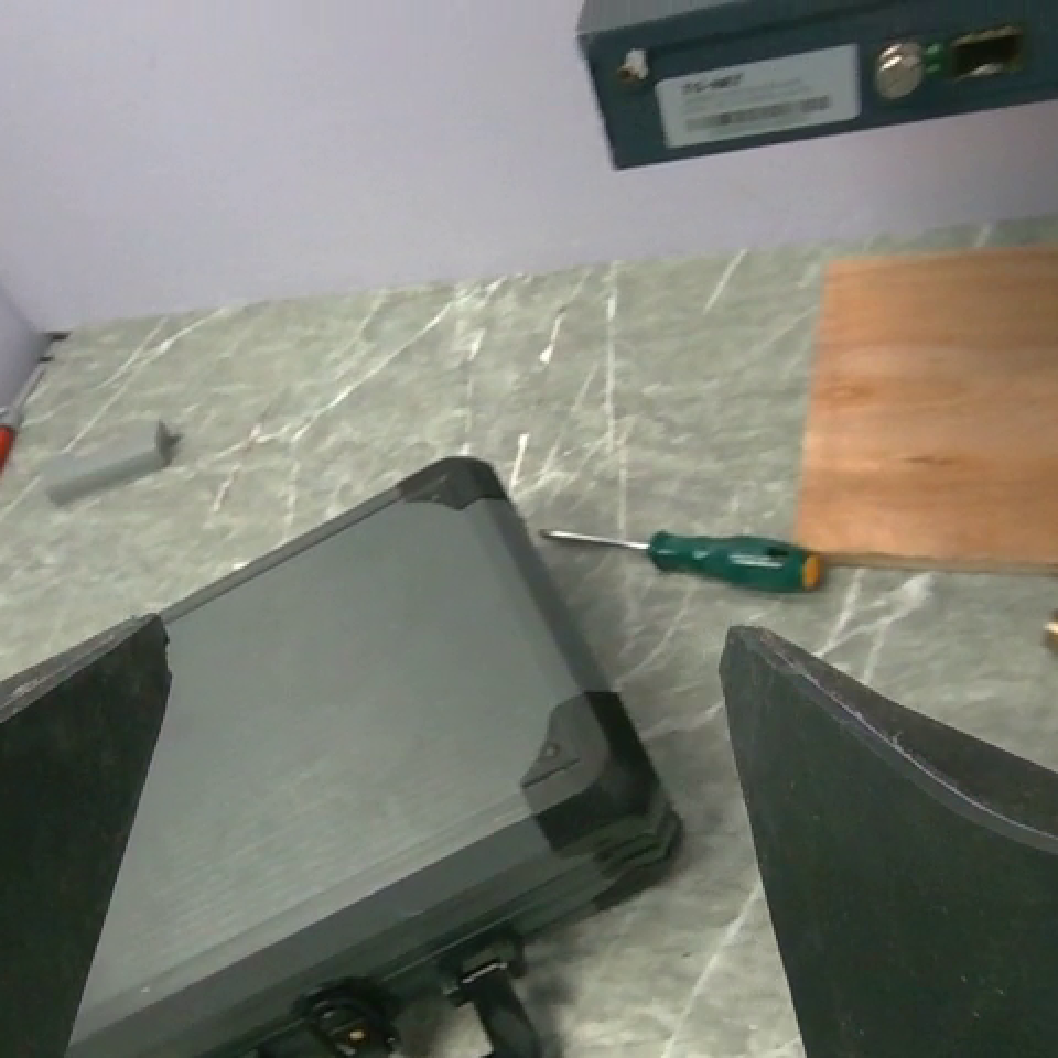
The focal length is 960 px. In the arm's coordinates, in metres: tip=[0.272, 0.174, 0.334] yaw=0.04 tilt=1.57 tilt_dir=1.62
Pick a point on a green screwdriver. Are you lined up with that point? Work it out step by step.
Green screwdriver: at (759, 563)
Where the gripper would land if it went straight down: (745, 1054)
Offset right in the picture ≈ 0.047 m
Offset up in the picture ≈ 0.215 m
Picture right, in the arm's axes = (cos(yaw), sin(yaw)) = (cos(0.04), sin(0.04)) = (0.999, 0.040)
Picture up, in the arm's axes = (-sin(yaw), cos(yaw)) = (-0.040, 0.999)
Move = offset right × picture right + offset up × picture up = 0.047 × (0.999, 0.040) + 0.215 × (-0.040, 0.999) = (0.038, 0.217) m
Goal = tip + move = (0.272, 0.174) + (0.038, 0.217) = (0.310, 0.391) m
Length of the move = √(0.038² + 0.217²) = 0.220 m
Lined up (within 0.02 m)? 0.220 ≥ 0.02, so no
